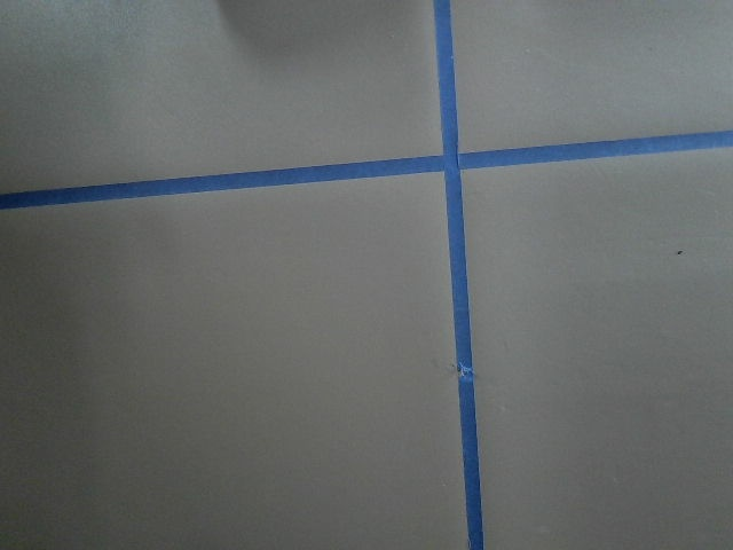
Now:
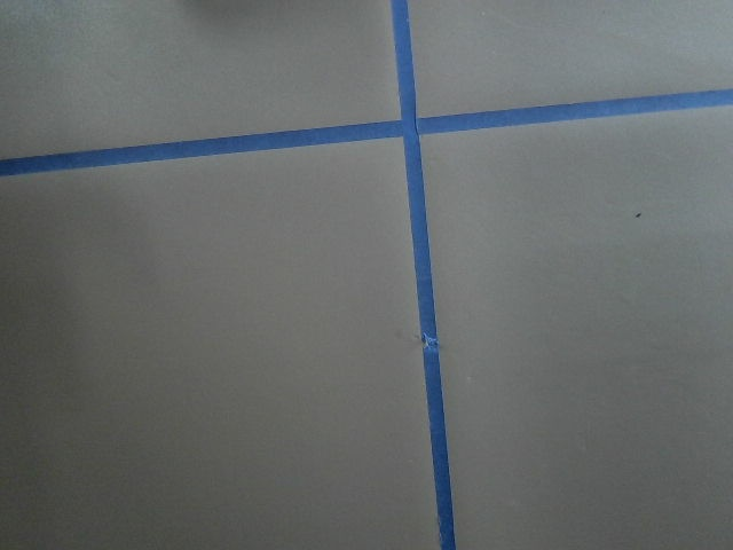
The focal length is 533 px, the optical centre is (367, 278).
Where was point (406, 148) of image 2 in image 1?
[446, 182]
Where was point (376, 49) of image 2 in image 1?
[420, 86]
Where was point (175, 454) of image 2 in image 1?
[220, 467]
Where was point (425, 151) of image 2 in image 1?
[465, 186]
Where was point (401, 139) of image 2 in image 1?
[442, 173]
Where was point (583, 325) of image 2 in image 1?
[619, 360]
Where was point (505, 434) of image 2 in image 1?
[537, 463]
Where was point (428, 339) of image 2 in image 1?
[464, 368]
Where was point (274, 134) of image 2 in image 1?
[319, 168]
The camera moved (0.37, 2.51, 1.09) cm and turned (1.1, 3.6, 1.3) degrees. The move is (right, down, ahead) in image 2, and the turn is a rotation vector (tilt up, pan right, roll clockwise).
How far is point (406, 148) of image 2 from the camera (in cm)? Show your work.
In image 1: (446, 182)
Lens distortion: small
Corrected for the turn = (446, 182) rotated by (-1.1, -3.6, -1.3) degrees = (410, 192)
Shift in y = 192 − 148 = 44 px
Pixels from centre = 192 − 278 = -86 px
Depth = (focal length × move down − pixels from centre × move ahead) ÷ shift = (533 × 2.51 − (-86) × 1.09) ÷ 44 = (1337.83 − (-93.74)) ÷ 44 = 1431.57 ÷ 44 = 32.5 cm
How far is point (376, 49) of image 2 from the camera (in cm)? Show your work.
In image 1: (420, 86)
Lens distortion: small
Corrected for the turn = (420, 86) rotated by (-1.1, -3.6, -1.3) degrees = (382, 97)
Shift in y = 97 − 49 = 48 px
Pixels from centre = 97 − 278 = -181 px
Depth = (focal length × move down − pixels from centre × move ahead) ÷ shift = (533 × 2.51 − (-181) × 1.09) ÷ 48 = (1337.83 − (-197.29)) ÷ 48 = 1535.12 ÷ 48 = 32.0 cm
